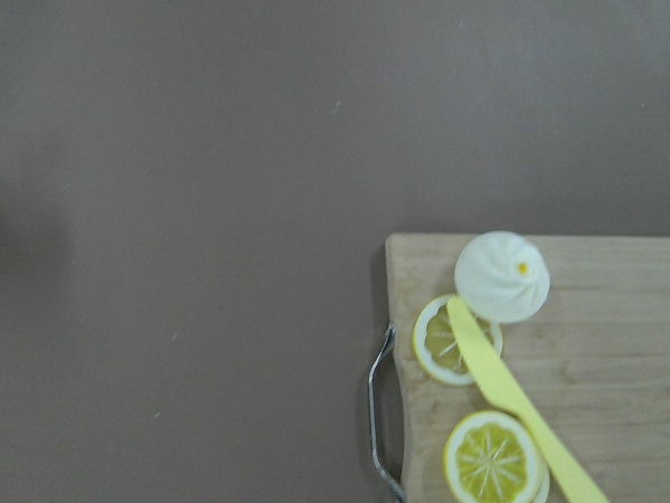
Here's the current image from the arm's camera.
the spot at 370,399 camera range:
32 cm.
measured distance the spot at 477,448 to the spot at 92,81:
34 cm.
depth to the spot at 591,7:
43 cm.
